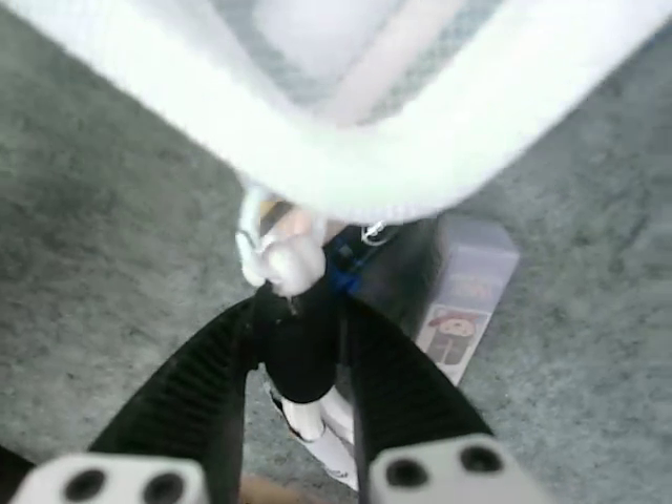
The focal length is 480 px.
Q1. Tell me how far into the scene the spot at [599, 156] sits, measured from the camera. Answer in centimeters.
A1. 10.6 centimeters from the camera.

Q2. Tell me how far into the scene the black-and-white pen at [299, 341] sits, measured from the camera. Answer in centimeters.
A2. 11.5 centimeters from the camera.

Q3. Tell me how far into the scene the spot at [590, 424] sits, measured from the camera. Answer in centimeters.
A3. 15.2 centimeters from the camera.

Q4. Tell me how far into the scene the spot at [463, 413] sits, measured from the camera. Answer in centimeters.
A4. 8.7 centimeters from the camera.

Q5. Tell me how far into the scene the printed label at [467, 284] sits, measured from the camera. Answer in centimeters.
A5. 12.4 centimeters from the camera.

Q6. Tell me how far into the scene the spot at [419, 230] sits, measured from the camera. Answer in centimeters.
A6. 12.1 centimeters from the camera.

